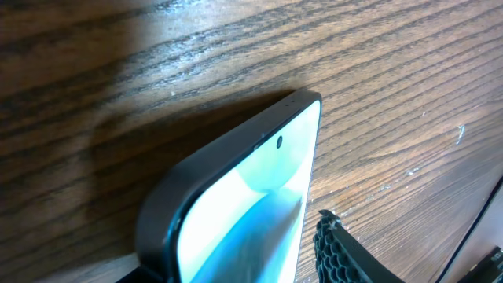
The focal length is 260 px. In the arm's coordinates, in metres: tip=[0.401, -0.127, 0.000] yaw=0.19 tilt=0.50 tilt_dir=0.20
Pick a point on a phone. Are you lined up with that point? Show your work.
Phone: at (221, 218)
Where the gripper would land: (249, 232)
Offset right in the picture ≈ -0.015 m
Offset up in the picture ≈ 0.025 m
Picture right, in the arm's axes = (cos(yaw), sin(yaw)) = (cos(0.19), sin(0.19)) = (0.982, 0.189)
Picture up, in the arm's axes = (-sin(yaw), cos(yaw)) = (-0.189, 0.982)
Move = offset right × picture right + offset up × picture up = -0.015 × (0.982, 0.189) + 0.025 × (-0.189, 0.982) = (-0.019, 0.022) m
Goal = tip + move = (0.401, -0.127) + (-0.019, 0.022) = (0.382, -0.105) m
Distance to move = √((-0.019)² + 0.022²) = 0.029 m
Lined up (within 0.02 m)? 0.029 ≥ 0.02, so no
